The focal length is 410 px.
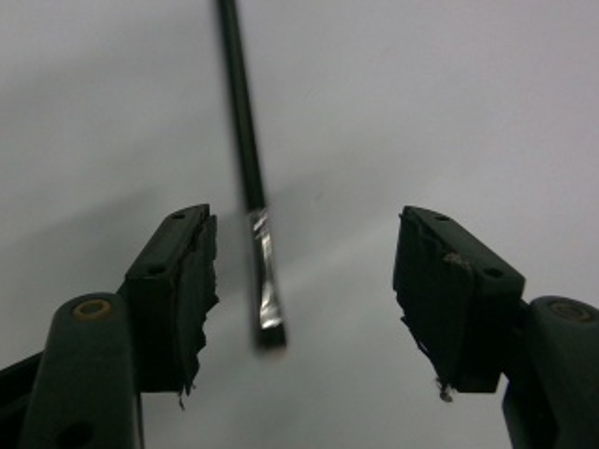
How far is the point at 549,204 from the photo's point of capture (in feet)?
0.559

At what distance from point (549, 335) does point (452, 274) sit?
1.9 cm

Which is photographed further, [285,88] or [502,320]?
[285,88]

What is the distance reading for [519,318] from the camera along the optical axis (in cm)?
7.4

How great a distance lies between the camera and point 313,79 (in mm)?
152

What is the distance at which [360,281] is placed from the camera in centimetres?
15.4

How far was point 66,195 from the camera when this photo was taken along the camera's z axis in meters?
0.133

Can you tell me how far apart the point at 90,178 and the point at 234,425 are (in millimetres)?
101

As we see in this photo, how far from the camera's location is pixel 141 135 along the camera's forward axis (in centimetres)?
13.9

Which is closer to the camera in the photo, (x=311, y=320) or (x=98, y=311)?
(x=98, y=311)

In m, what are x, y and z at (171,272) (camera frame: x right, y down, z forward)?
(-0.023, 0.009, 0.072)

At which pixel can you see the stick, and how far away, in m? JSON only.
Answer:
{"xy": [249, 169], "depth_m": 0.145}

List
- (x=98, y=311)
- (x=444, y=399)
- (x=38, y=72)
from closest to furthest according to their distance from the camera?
(x=98, y=311), (x=38, y=72), (x=444, y=399)

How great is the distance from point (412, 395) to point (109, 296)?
0.416 feet

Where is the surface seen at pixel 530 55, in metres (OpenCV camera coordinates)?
(0.093, -0.068, 0.170)

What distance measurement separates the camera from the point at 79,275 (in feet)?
0.438

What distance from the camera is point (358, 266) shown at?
15.4cm

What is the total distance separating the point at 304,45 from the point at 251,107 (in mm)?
31
